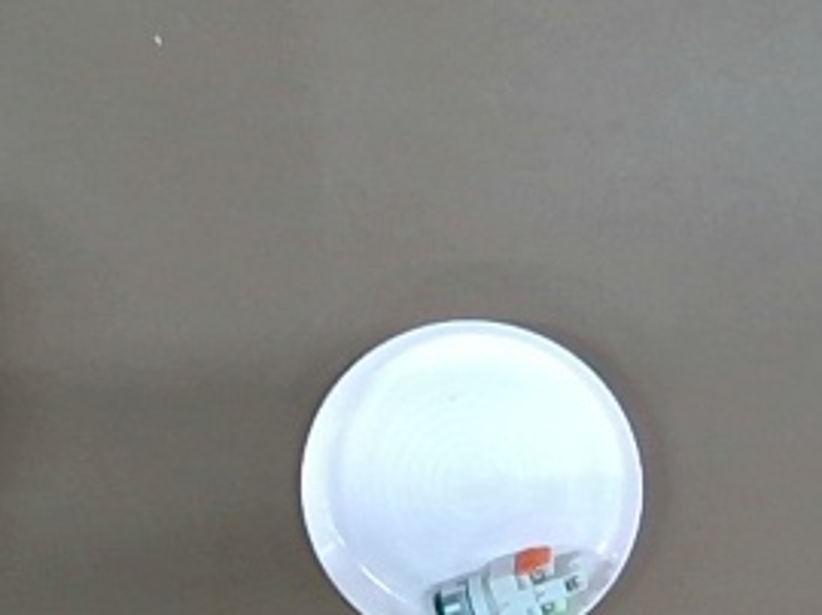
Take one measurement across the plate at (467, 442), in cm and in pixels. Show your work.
Physical size ≈ 18.4 cm
Edges: (302, 487), (640, 487)
Size in pixels = 640 - 302 = 338 px
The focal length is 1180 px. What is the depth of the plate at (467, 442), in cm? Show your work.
Distance = focal length * physical size / size in pixels = 1180 * 18.4 / 338 = 64.2 cm
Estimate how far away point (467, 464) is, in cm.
65.0
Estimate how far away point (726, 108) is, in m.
0.621
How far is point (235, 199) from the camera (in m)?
0.635
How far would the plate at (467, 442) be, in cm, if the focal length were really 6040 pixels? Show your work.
Distance = focal length * physical size / size in pixels = 6040 * 18.4 / 338 = 328.8 cm
